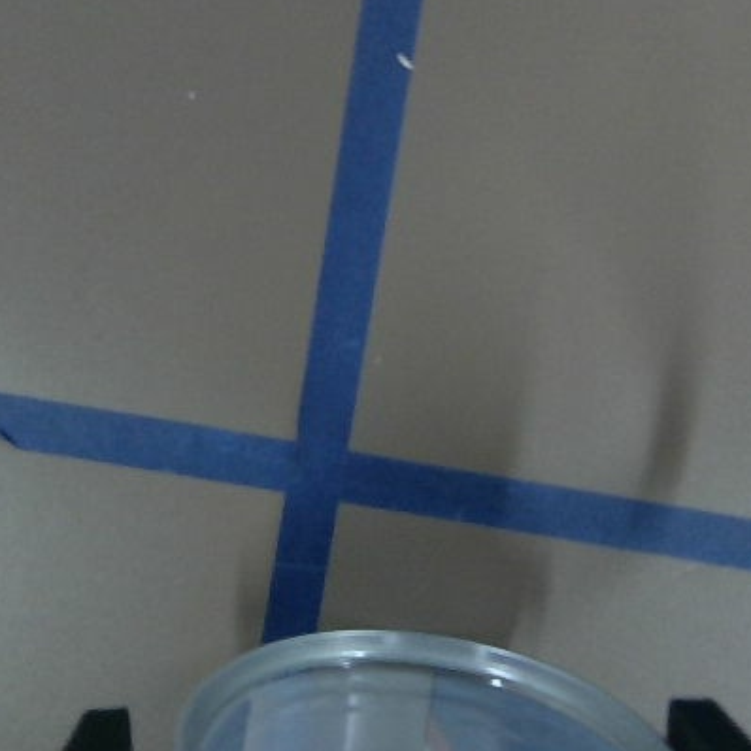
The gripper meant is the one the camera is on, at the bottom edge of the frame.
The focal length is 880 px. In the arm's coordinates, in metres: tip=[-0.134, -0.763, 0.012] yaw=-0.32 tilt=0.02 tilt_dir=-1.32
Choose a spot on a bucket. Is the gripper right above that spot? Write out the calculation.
Bucket: at (334, 744)
Going straight down, the gripper lands at: (392, 715)
Offset right in the picture ≈ -0.011 m
Offset up in the picture ≈ -0.005 m
Picture right, in the arm's axes = (cos(yaw), sin(yaw)) = (cos(-0.32), sin(-0.32)) = (0.949, -0.315)
Picture up, in the arm's axes = (-sin(yaw), cos(yaw)) = (0.315, 0.949)
Move = offset right · picture right + offset up · picture up = -0.011 · (0.949, -0.315) + (-0.005) · (0.315, 0.949) = (-0.012, -0.001) m
New position = tip + move = (-0.134, -0.763) + (-0.012, -0.001) = (-0.146, -0.764) m
Length of the move = √((-0.012)² + (-0.001)²) = 0.012 m
Lined up (within 0.02 m)? 0.012 < 0.02, so yes
